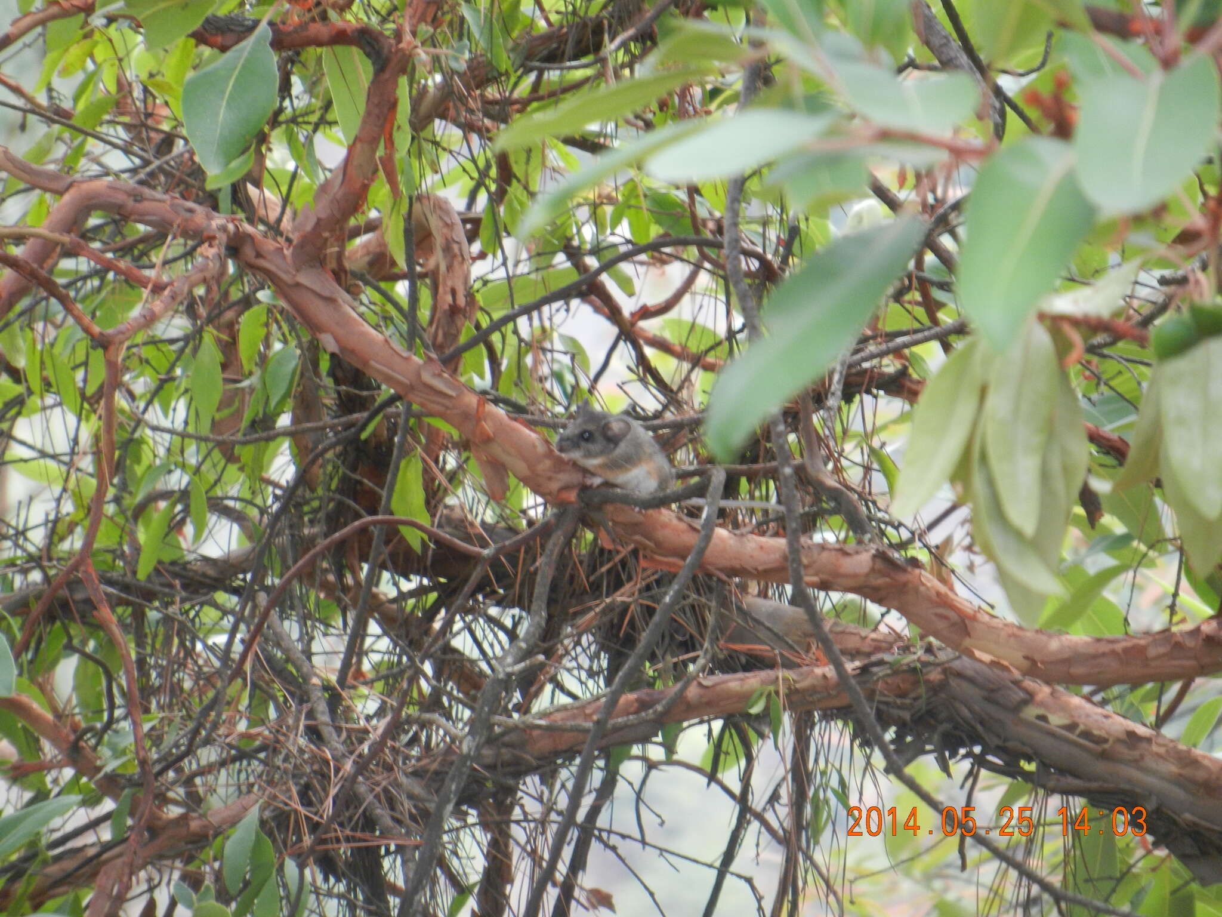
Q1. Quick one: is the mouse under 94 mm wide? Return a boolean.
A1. True

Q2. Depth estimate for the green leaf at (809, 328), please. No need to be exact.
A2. 461 mm.

